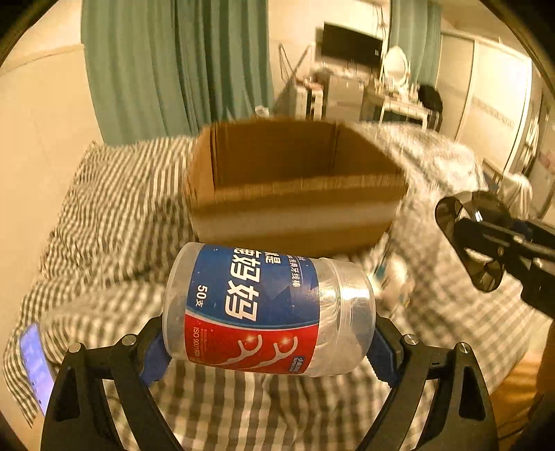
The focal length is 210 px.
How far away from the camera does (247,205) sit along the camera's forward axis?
20.5 cm

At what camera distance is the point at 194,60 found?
1.556m

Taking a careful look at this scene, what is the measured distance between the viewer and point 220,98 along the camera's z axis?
74.36 inches

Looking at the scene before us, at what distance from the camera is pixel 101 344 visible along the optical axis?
0.141 metres

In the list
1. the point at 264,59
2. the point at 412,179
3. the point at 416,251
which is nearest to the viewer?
the point at 416,251

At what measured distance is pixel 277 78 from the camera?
1.821m

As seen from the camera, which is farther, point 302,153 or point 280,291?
point 302,153

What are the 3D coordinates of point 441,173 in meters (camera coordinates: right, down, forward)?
(0.540, -0.200, 0.488)

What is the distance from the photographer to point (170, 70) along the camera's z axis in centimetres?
132.2

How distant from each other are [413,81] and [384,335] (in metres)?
3.135

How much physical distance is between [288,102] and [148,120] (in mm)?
1415

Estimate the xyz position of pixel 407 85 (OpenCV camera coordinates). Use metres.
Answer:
(1.715, -1.890, 1.725)

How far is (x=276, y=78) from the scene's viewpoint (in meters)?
1.820

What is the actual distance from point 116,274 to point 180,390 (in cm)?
20.1

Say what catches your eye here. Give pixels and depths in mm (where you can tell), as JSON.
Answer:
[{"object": "open cardboard box", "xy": [295, 187], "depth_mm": 205}, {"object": "lit phone", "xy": [35, 364]}, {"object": "clear floss-pick jar", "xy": [269, 308]}]

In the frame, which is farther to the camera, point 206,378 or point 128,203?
point 128,203

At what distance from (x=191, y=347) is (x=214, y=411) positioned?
12.8 cm

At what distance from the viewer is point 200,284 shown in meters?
0.077
